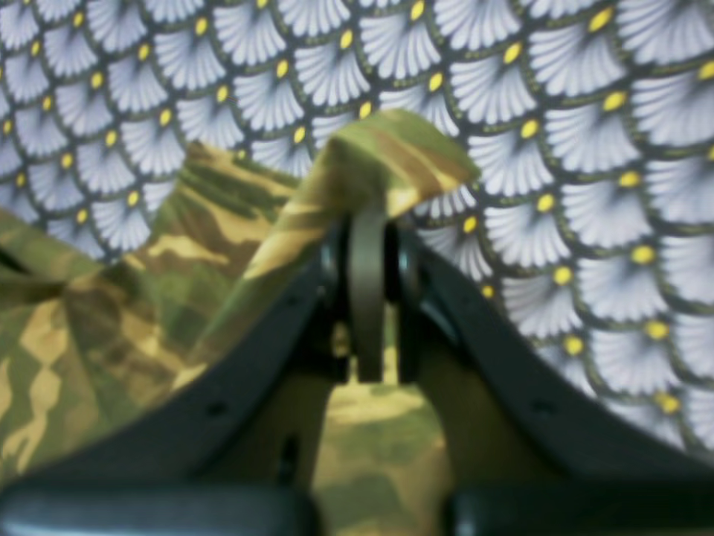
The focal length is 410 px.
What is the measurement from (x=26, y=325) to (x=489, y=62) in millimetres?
214

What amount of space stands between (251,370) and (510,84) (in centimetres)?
13.2

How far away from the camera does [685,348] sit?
137mm

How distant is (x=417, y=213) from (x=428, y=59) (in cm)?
5.6

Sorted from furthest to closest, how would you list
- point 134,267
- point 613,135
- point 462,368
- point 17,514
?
point 134,267
point 613,135
point 462,368
point 17,514

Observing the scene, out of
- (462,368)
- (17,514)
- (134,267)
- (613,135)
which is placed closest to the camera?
(17,514)

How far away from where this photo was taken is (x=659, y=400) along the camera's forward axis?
142 millimetres

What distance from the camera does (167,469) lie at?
49mm

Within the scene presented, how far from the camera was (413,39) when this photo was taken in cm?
14.9

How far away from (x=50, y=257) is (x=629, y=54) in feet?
0.808

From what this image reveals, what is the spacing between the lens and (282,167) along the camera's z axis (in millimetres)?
170

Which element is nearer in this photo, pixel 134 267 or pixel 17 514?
pixel 17 514

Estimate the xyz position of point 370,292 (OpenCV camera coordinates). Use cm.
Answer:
(0.3, 0.6, 9.4)

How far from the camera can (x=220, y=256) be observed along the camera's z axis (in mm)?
178

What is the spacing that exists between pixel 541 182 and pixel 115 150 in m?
0.180

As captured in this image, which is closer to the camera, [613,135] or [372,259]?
[372,259]

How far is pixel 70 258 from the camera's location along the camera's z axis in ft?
0.634

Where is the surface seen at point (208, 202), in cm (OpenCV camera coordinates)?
(-6.2, -2.7, 17.6)

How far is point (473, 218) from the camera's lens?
0.153 metres

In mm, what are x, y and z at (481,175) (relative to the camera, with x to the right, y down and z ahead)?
(47, -35, 149)

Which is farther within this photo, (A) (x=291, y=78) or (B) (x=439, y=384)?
(A) (x=291, y=78)

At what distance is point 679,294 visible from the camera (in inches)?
5.34

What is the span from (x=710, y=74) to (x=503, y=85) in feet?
0.216
